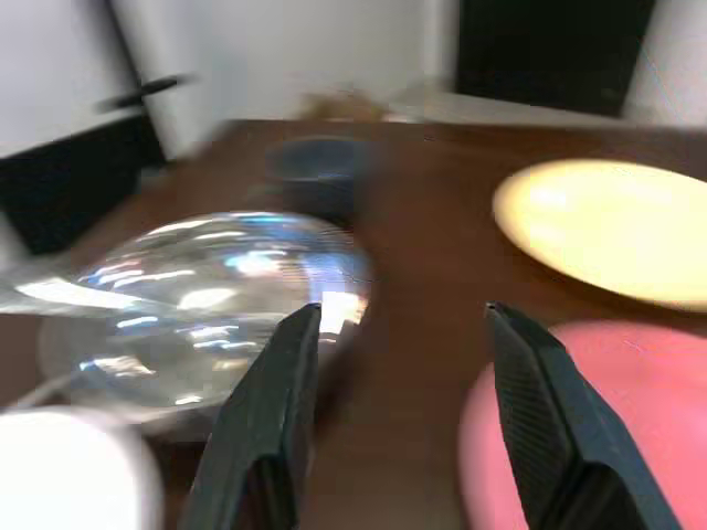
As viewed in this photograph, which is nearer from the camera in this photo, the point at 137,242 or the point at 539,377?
the point at 539,377

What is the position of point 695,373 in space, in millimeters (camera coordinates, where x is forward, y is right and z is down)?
(254, 196, 66)

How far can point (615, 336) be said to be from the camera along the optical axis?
0.276 meters

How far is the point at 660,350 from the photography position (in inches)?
10.47

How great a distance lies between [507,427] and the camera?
8.9 cm

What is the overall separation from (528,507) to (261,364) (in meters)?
0.053

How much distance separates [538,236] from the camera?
1.280 ft

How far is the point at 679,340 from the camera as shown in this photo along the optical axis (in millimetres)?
270

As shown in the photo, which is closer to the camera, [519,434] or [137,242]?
[519,434]

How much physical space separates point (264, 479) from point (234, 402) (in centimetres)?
1.4

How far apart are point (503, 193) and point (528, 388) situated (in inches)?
16.16

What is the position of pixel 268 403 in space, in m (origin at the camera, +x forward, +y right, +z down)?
(0.071, -0.013, 0.023)

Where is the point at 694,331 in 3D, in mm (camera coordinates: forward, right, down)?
(284, 218, 47)

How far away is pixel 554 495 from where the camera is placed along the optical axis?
0.069 metres

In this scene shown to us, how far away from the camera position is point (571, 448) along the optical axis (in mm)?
65

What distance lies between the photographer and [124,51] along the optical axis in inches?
30.17

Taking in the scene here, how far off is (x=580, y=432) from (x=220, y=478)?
0.052 m

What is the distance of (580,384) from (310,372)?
47 millimetres

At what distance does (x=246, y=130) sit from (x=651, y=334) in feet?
2.043

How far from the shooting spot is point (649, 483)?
0.198 ft
